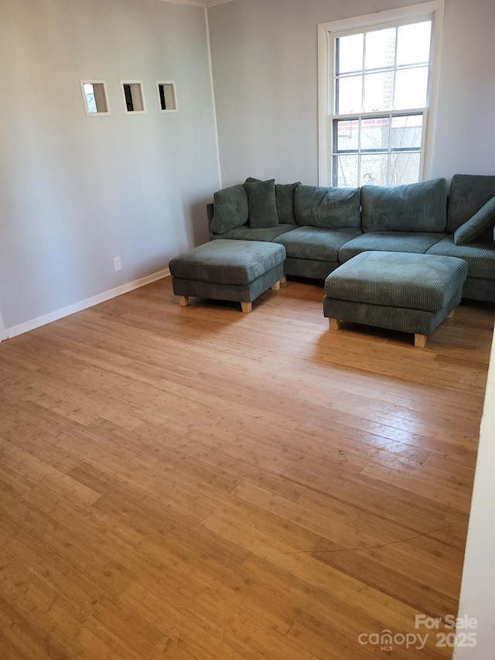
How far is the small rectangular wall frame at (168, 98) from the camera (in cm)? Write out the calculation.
Opposite edges: (165, 82), (169, 111)
Actual span ≈ 29.5 cm
Span in pixels = √((169 − 165)² + (111 − 82)²) = 29 px
Focal length ≈ 460 px
Depth = focal length × actual span ÷ span in pixels = 460 × 29.5 ÷ 29 = 467.9 cm
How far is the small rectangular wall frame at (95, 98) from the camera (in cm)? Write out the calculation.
Opposite edges: (92, 81), (98, 115)
Actual span ≈ 30.2 cm
Span in pixels = √((98 − 92)² + (115 − 81)²) = 35 px
Depth = focal length × actual span ÷ span in pixels = 460 × 30.2 ÷ 35 = 396.9 cm
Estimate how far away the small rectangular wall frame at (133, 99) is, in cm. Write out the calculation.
Opposite edges: (131, 81), (135, 114)
Actual span ≈ 30.3 cm
Span in pixels = √((135 − 131)² + (114 − 81)²) = 33 px
Depth = focal length × actual span ÷ span in pixels = 460 × 30.3 ÷ 33 = 422.4 cm
